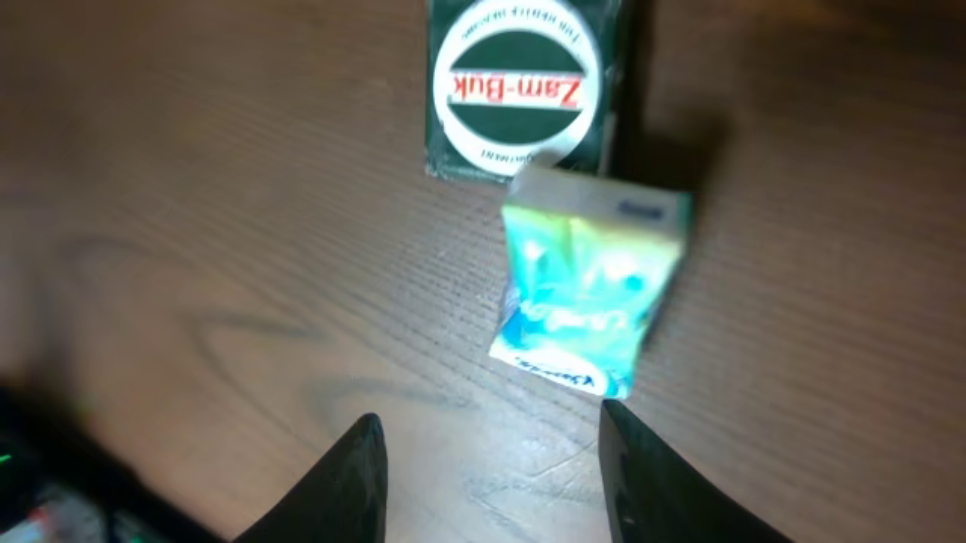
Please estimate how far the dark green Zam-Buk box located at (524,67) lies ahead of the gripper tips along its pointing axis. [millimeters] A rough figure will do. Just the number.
93
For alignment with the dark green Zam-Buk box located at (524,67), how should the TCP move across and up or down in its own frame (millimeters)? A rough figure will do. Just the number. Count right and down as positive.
(14, -65)
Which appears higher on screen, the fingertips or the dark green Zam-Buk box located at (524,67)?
the dark green Zam-Buk box located at (524,67)
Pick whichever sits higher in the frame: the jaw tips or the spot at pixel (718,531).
the jaw tips
